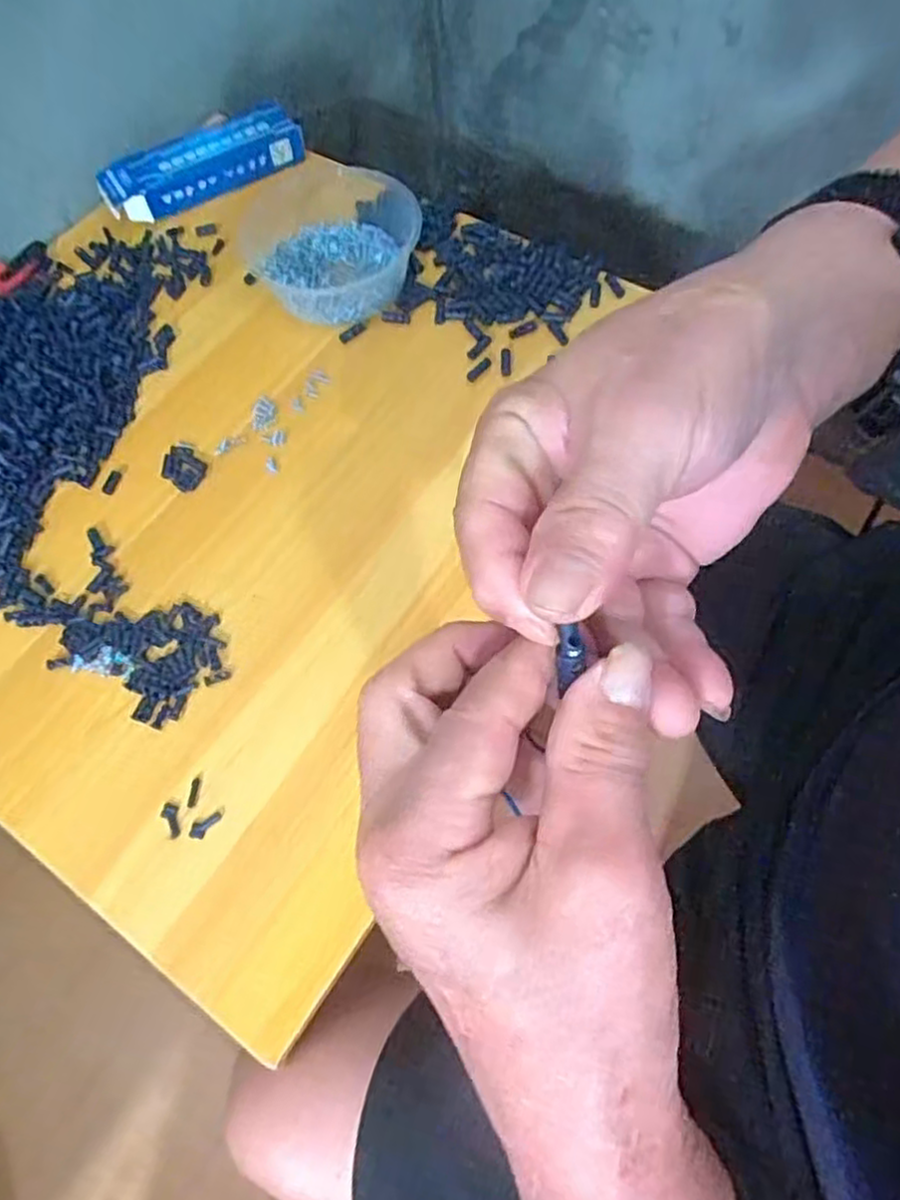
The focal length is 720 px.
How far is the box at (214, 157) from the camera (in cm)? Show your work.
Edge pixels: (105, 204), (300, 129)
Actual size ≈ 18.4 cm
Apparent size = √((300 - 105)² + (204 - 129)²) = 209 px
Distance from the camera = focal length · actual size / apparent size = 720 · 18.4 / 209 = 63.4 cm
